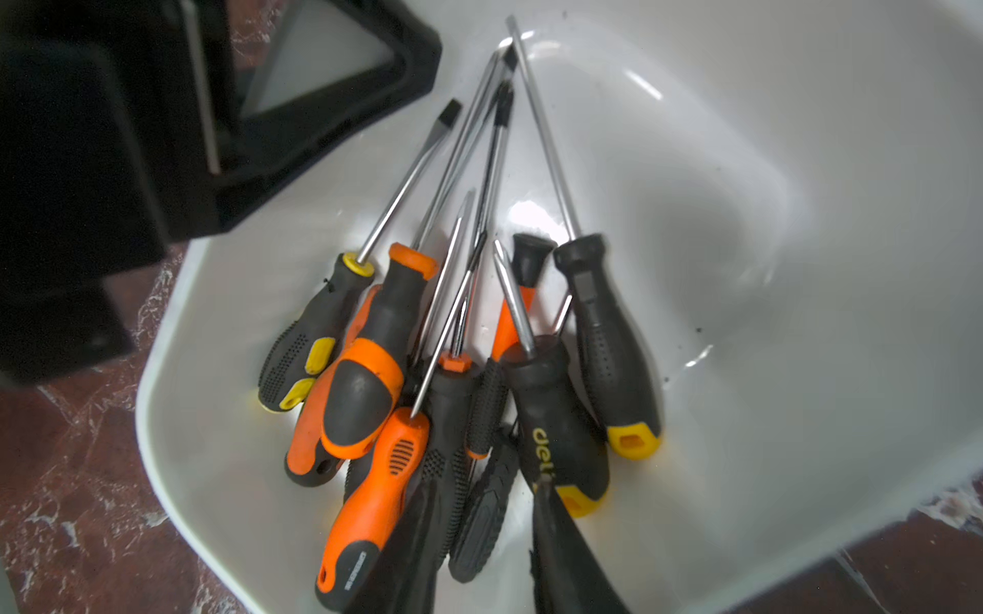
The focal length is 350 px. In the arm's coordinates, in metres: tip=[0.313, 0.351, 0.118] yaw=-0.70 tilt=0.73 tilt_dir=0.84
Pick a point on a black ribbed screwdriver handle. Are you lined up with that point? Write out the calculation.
Black ribbed screwdriver handle: at (485, 521)
Spot straight below the gripper: (480, 462)
Error right in the image: about 0.002 m
Error up in the image: about -0.023 m
Image right, in the arm's axes = (cos(yaw), sin(yaw)) = (cos(-0.70), sin(-0.70)) = (0.765, -0.644)
Image up, in the arm's axes = (-sin(yaw), cos(yaw)) = (0.644, 0.765)
Move = error right * image right + error up * image up = 0.002 * (0.765, -0.644) + (-0.023) * (0.644, 0.765) = (-0.013, -0.019) m
Goal = tip + move = (0.313, 0.351) + (-0.013, -0.019) = (0.300, 0.332) m
Distance to move = sqrt((-0.013)^2 + (-0.019)^2) = 0.023 m
Lined up (within 0.02 m)? 0.023 >= 0.02, so no
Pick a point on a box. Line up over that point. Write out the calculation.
Box: at (744, 266)
Spot straight below the gripper: (480, 462)
Error right in the image: about 0.090 m
Error up in the image: about 0.068 m
Image right, in the arm's axes = (cos(yaw), sin(yaw)) = (cos(-0.70), sin(-0.70)) = (0.765, -0.644)
Image up, in the arm's axes = (-sin(yaw), cos(yaw)) = (0.644, 0.765)
Move = error right * image right + error up * image up = 0.090 * (0.765, -0.644) + 0.068 * (0.644, 0.765) = (0.113, -0.006) m
Goal = tip + move = (0.313, 0.351) + (0.113, -0.006) = (0.426, 0.345) m
Distance to move = sqrt(0.113^2 + (-0.006)^2) = 0.113 m
Lined up already (within 0.02 m)? 0.113 >= 0.02, so no
